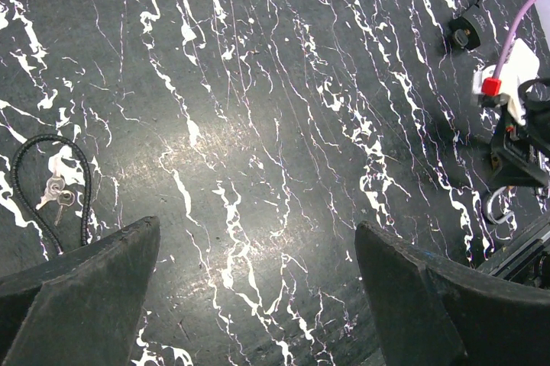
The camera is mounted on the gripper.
How far does the silver key at column 66, row 198 sit to either side of the jaws, in centimetres?
Answer: 17.7 centimetres to the left
How far to go forward till I'm level with the silver key at column 66, row 198, in centimetres?
Answer: Approx. 10.2 centimetres
